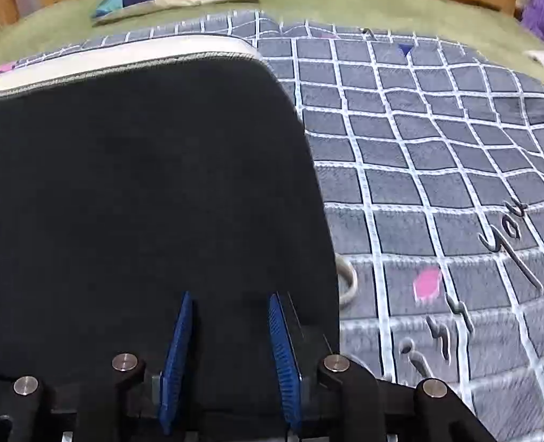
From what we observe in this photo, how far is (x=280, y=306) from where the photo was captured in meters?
0.113

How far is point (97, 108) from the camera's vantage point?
0.169 meters

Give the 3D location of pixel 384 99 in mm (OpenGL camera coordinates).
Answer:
(107, 111, -281)

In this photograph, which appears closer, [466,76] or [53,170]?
[53,170]

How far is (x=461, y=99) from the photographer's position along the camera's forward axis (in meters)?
0.277

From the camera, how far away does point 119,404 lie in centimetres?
6.1

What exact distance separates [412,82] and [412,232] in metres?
0.192

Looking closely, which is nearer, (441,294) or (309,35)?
(441,294)

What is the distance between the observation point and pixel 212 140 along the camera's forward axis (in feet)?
0.528

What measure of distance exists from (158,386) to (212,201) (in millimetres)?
91

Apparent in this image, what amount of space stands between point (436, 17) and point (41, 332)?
2.801ft

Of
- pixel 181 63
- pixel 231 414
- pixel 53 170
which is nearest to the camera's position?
pixel 231 414

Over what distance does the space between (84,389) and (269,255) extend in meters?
0.091

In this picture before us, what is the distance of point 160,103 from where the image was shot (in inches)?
6.70

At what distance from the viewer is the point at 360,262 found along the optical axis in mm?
171

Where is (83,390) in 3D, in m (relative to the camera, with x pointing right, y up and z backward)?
(-0.043, -0.041, -0.061)

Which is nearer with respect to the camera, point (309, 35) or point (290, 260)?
point (290, 260)

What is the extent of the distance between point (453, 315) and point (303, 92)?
222 millimetres

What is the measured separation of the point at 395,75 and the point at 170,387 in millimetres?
335

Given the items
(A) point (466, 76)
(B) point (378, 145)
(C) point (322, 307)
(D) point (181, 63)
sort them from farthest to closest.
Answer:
1. (A) point (466, 76)
2. (B) point (378, 145)
3. (D) point (181, 63)
4. (C) point (322, 307)

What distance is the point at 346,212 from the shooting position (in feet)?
0.637

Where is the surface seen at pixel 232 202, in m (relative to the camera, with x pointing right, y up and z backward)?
(-0.018, 0.008, -0.147)

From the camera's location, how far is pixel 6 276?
0.124 meters
